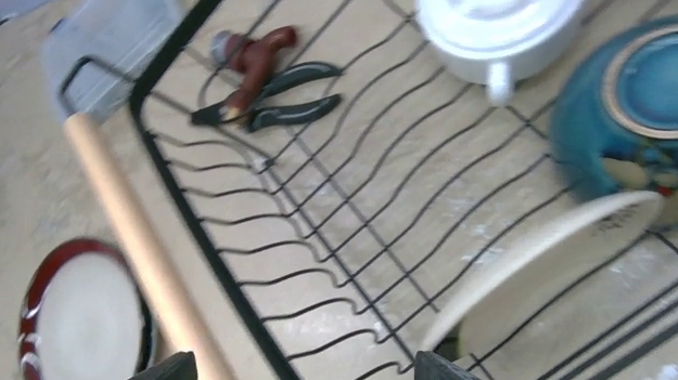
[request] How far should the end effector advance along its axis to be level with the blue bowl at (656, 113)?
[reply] roughly 12.9 cm
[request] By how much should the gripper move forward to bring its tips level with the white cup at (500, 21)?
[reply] roughly 22.3 cm
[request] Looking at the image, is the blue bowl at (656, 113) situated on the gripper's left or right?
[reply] right
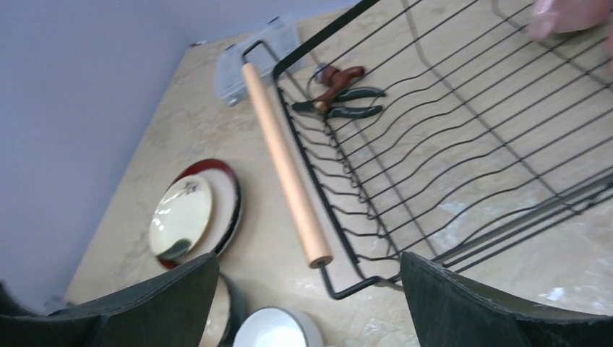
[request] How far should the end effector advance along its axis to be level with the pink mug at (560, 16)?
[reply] roughly 30.7 cm
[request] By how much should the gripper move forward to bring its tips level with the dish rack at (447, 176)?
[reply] roughly 20.4 cm
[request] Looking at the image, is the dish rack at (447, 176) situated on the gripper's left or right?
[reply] right
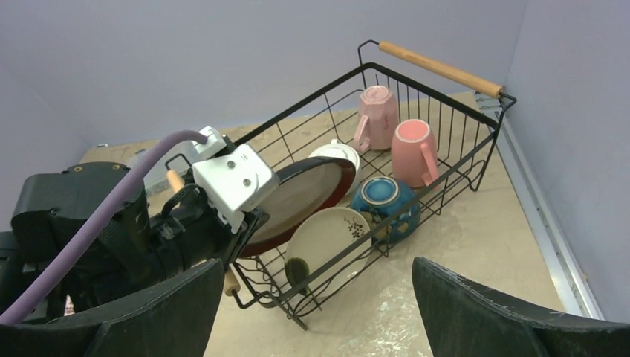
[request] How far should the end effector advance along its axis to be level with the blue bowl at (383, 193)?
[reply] roughly 28.5 cm
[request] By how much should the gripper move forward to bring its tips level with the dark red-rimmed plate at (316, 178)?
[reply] roughly 22.4 cm
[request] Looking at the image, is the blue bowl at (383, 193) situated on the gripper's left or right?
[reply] right
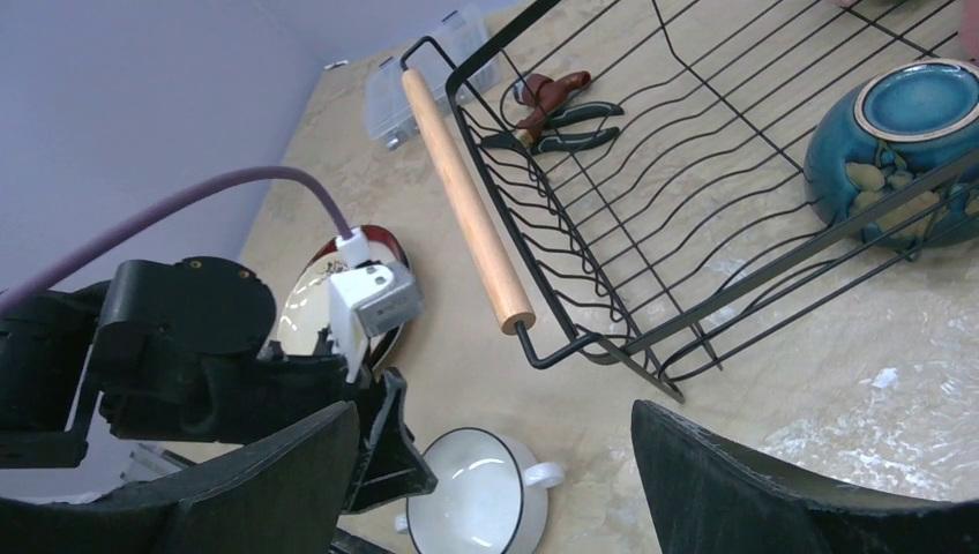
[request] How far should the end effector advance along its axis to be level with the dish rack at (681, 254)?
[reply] roughly 24.0 cm
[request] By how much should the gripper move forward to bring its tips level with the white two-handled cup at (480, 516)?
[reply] roughly 9.1 cm
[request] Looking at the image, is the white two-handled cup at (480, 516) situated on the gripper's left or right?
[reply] left
